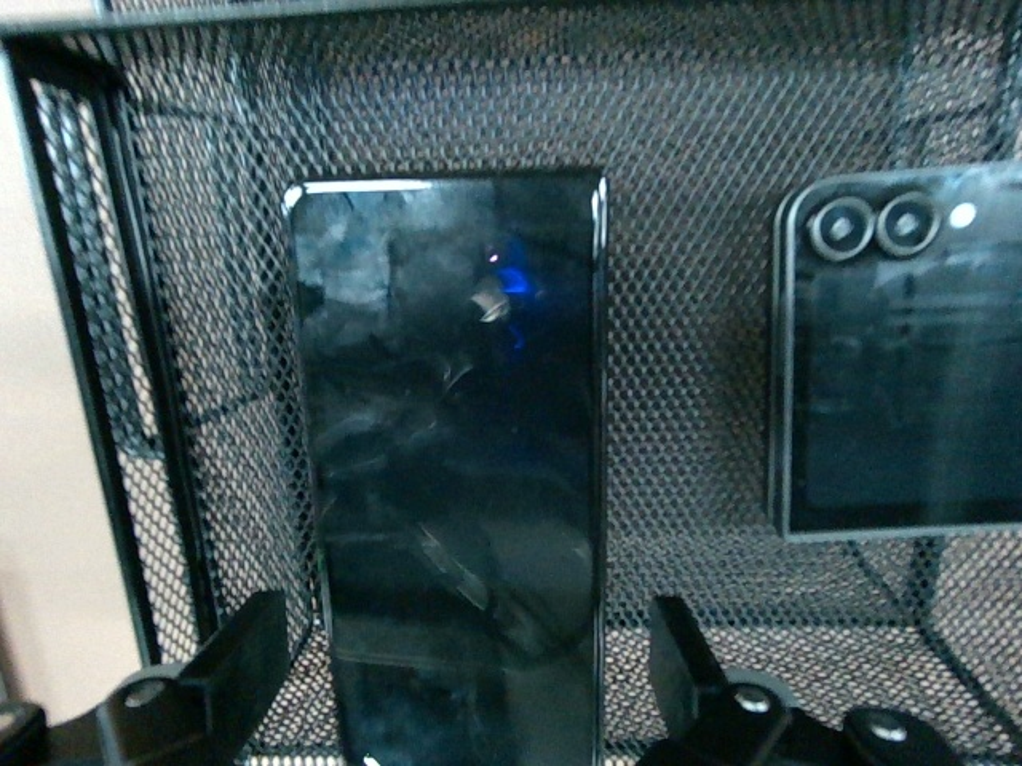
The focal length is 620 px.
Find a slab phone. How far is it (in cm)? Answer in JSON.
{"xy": [449, 449], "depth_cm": 14.6}
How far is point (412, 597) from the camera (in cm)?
15.5
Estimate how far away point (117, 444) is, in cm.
14.3
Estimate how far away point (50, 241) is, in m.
0.127
